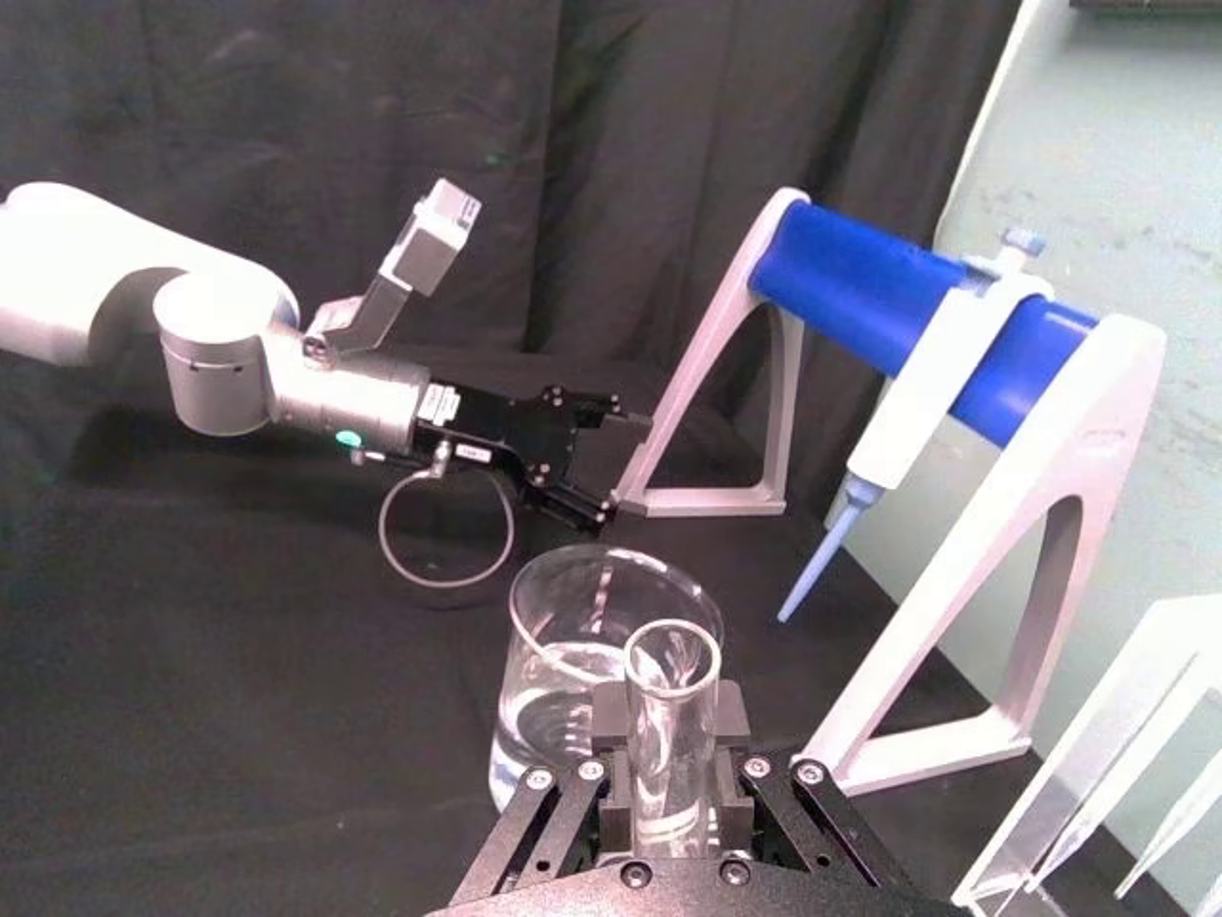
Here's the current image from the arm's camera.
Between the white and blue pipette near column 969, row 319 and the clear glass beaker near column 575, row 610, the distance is 237 mm.
